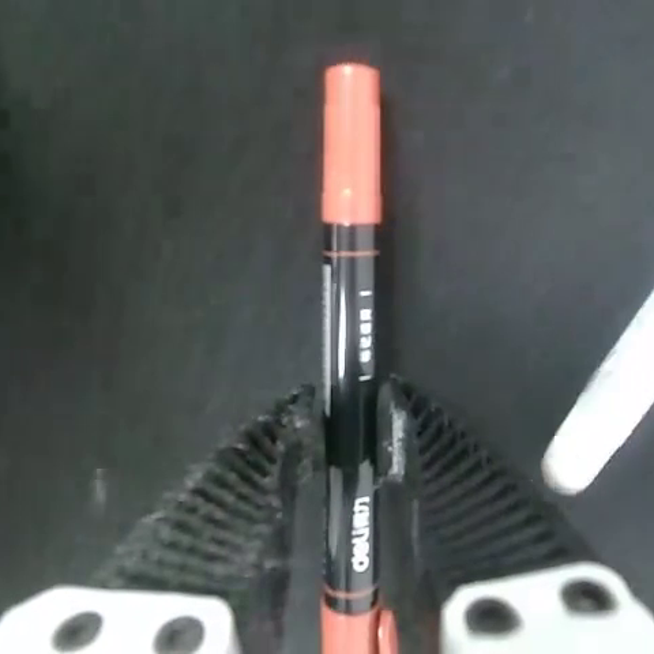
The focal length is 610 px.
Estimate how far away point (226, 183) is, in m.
0.125
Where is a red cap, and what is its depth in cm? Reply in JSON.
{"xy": [352, 109], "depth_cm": 11.6}
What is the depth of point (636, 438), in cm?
14.1
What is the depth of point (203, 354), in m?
0.139
